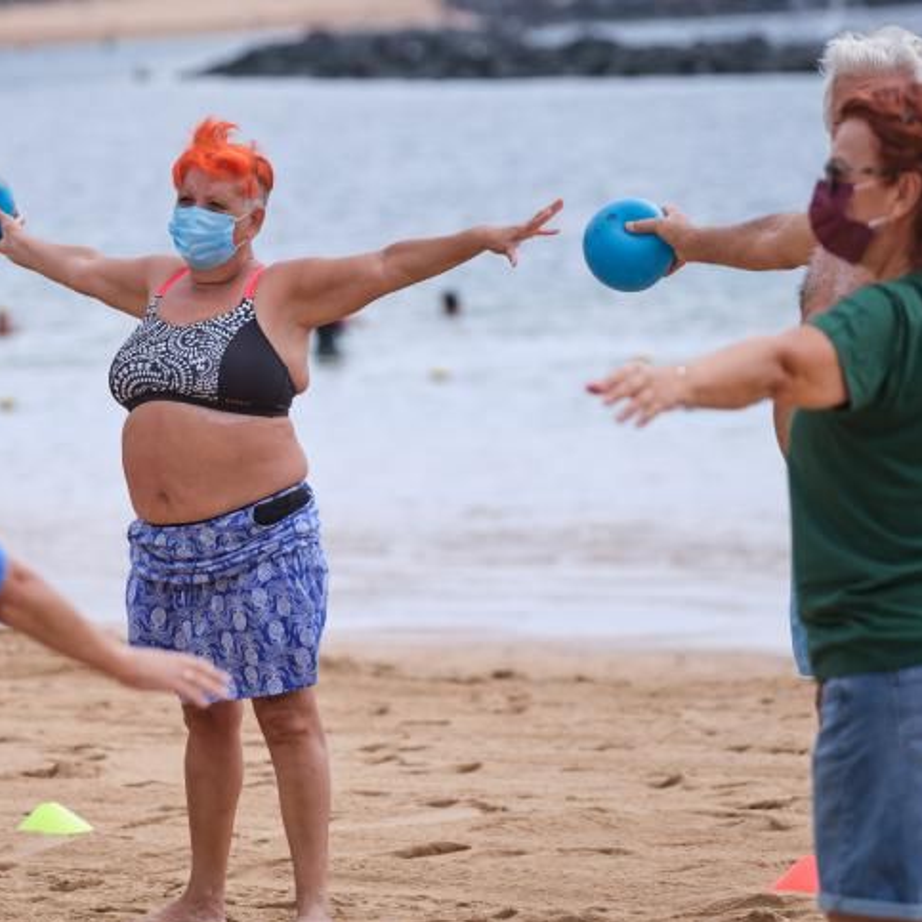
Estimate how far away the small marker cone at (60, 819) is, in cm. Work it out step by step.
Opposite edges: (17, 826), (92, 826)
Actual span ≈ 24.1 cm
Apparent span = 92 - 17 = 75 px
Focal length ≈ 3890 px
Distance = focal length × actual span / apparent span = 3890 × 24.1 / 75 = 1250.0 cm
